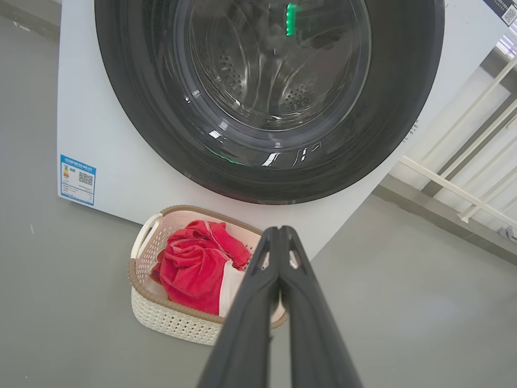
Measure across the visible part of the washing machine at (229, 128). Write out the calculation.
Real span ≈ 65.4 cm
Edges: (57, 128), (424, 128)
Span in pixels = 424 - 57 = 367 px
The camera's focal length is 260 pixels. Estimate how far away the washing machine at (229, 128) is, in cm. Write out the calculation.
Distance from the camera = focal length * real span / span in pixels = 260 * 65.4 / 367 = 46.3 cm
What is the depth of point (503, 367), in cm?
99.8
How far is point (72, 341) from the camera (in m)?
0.39
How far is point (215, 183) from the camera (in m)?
0.49
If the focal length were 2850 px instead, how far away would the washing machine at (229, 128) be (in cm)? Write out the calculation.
Distance from the camera = focal length * real span / span in pixels = 2850 * 65.4 / 367 = 507.9 cm
